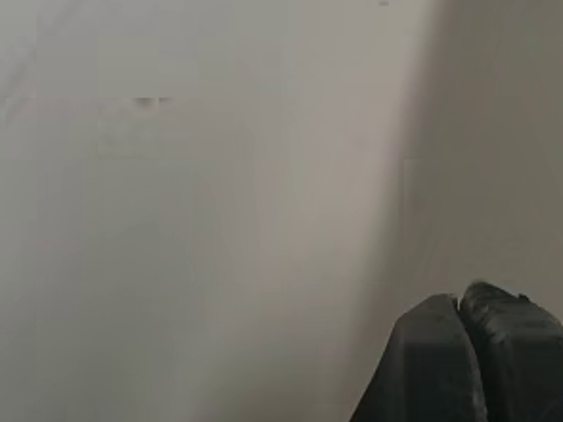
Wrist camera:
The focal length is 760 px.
does point column 305, row 263 exceed 300 millimeters in distance from the camera
Return JSON.
=> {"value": false}
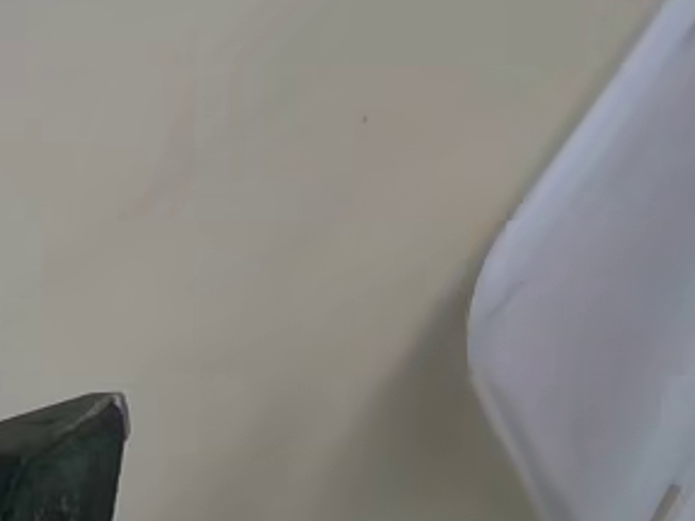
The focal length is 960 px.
does point column 299, row 488 exceed 110 millimeters in distance from the camera
Return JSON.
=> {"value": true}
